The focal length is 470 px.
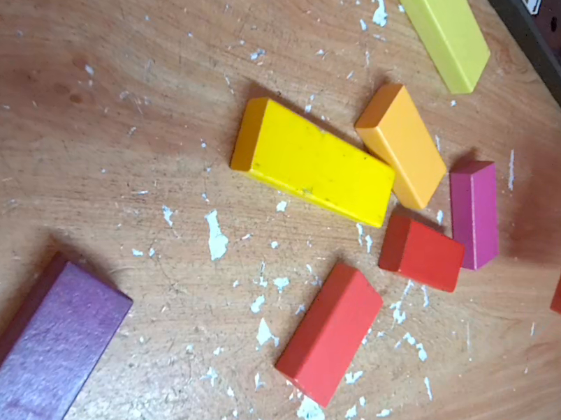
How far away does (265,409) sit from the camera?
0.742 ft

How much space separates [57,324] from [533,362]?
16.05 inches

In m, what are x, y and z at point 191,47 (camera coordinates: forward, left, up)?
(0.180, 0.035, 0.059)

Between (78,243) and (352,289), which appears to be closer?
(78,243)

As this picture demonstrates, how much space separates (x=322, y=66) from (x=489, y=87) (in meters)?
0.15

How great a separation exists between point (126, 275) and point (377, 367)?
0.17 meters

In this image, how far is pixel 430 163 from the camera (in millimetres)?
267

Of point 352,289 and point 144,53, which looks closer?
point 144,53

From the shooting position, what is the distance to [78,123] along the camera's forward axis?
0.506ft

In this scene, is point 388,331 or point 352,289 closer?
point 352,289

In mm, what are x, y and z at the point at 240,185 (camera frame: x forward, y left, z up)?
(202, 18, 10)

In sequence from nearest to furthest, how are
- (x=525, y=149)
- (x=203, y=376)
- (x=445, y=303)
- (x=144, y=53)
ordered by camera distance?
(x=144, y=53) → (x=203, y=376) → (x=445, y=303) → (x=525, y=149)

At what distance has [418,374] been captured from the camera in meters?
0.31

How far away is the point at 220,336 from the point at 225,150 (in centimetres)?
7.6

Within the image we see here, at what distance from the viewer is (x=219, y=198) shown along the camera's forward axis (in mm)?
195

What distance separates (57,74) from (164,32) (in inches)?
1.69

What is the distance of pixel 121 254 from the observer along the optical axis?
16.9 cm

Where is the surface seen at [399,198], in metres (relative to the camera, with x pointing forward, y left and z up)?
(0.273, -0.065, 0.006)

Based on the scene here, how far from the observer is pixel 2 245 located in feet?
0.47

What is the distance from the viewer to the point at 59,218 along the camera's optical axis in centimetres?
15.3

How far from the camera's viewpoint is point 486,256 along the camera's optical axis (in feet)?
1.04

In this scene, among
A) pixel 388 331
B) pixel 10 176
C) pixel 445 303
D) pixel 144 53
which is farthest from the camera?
pixel 445 303

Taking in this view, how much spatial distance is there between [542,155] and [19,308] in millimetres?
381
